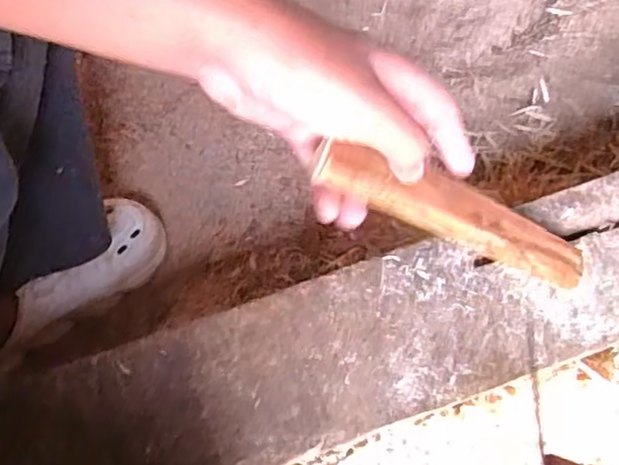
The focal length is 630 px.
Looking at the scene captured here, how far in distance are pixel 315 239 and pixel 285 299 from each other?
185 millimetres

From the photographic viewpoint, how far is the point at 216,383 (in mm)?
443

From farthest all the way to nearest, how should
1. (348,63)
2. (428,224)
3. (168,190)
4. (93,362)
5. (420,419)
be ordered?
(168,190)
(420,419)
(93,362)
(428,224)
(348,63)

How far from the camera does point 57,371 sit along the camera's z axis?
44.3cm

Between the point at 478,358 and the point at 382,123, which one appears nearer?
the point at 382,123

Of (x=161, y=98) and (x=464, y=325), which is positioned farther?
(x=161, y=98)

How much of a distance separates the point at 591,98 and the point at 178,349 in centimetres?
51.1

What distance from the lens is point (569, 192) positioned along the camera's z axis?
48.9cm

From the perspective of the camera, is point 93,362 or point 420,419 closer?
point 93,362

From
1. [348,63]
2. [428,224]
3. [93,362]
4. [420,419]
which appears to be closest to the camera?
[348,63]

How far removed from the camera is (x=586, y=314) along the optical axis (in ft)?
1.519

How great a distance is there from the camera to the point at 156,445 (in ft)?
1.413

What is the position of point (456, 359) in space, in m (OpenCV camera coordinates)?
(0.105, 0.091, 0.454)

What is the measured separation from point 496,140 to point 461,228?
31.7cm

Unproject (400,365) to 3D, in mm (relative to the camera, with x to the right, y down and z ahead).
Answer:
(65, 94, 451)

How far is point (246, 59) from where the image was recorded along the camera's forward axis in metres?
0.279

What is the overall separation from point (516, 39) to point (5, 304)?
0.598 meters

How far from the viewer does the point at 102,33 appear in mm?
279

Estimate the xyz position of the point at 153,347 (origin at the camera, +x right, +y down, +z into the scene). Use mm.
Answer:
(-110, 81, 448)

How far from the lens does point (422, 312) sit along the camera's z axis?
46.1 cm

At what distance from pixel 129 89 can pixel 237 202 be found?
19.7 cm

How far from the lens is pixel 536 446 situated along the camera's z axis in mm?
496

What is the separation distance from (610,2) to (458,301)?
18.99 inches
